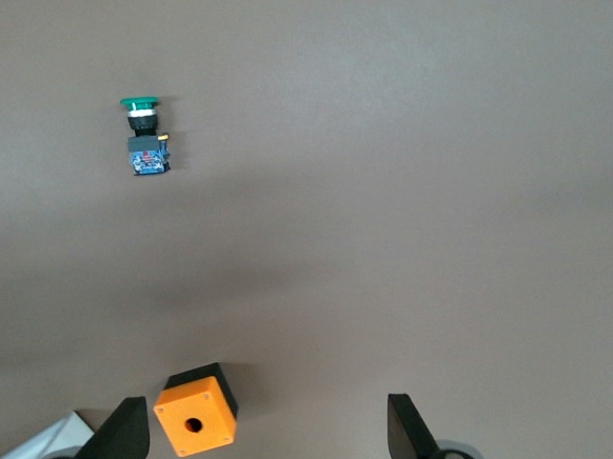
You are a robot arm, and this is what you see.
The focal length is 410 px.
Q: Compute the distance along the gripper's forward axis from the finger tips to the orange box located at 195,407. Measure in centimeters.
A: 29.7 cm
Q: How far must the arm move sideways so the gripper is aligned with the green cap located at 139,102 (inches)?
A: left: 5.7 in
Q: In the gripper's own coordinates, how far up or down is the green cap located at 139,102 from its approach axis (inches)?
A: up: 7.2 in
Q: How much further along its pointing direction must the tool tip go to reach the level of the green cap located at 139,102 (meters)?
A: 0.273 m
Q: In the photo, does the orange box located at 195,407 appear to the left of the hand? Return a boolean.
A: true
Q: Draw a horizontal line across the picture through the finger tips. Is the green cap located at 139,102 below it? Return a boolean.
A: false
